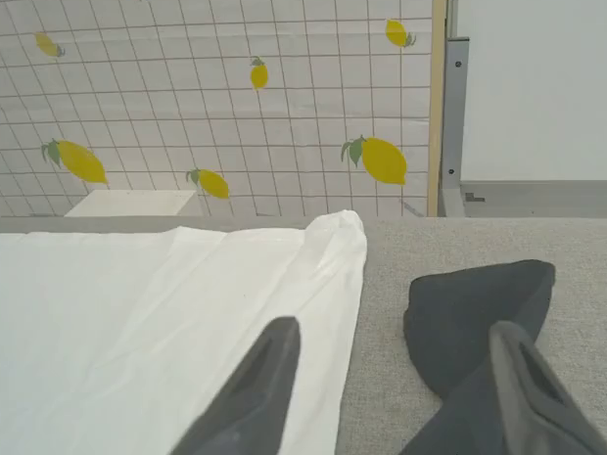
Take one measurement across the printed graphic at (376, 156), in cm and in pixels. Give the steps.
True size: about 10.7 cm
Opposite edges: (353, 140), (404, 176)
Size in pixels = sqrt((404 - 353)^2 + (176 - 140)^2) = 62 px
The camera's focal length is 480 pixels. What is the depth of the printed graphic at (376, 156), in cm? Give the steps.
Distance = focal length * true size / size in pixels = 480 * 10.7 / 62 = 82.8 cm
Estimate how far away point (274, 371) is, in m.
0.092
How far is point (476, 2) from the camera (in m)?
0.815
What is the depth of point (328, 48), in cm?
72.4
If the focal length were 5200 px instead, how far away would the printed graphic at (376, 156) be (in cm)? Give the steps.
Distance = focal length * true size / size in pixels = 5200 * 10.7 / 62 = 897.4 cm
